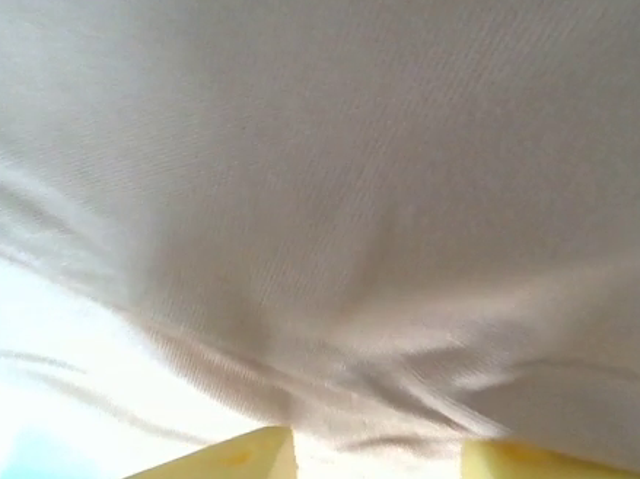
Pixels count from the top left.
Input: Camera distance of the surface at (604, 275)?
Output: The camera is 2.5 inches from the surface at (604, 275).
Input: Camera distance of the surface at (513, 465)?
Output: The camera is 2.8 inches from the surface at (513, 465).
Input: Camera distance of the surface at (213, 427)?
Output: The camera is 5.3 inches from the surface at (213, 427).
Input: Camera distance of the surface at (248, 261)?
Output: The camera is 3.3 inches from the surface at (248, 261).
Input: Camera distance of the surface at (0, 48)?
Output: The camera is 2.8 inches from the surface at (0, 48).
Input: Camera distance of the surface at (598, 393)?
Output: The camera is 3.2 inches from the surface at (598, 393).
